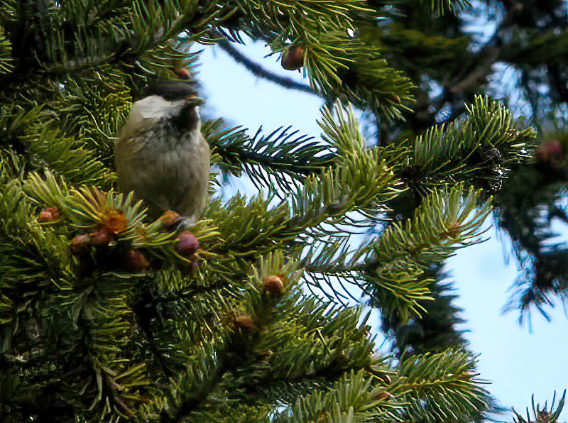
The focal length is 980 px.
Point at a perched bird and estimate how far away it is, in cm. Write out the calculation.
Pixel: (165, 150)
Edges: (161, 82), (168, 209)
Size in the image = √((168 − 161)² + (209 − 82)²) = 127 px
Physical size ≈ 7.5 cm
Depth = focal length × physical size ÷ size in the image = 980 × 7.5 ÷ 127 = 57.9 cm
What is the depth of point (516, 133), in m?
0.559
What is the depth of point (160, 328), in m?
0.542
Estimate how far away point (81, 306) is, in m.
0.444
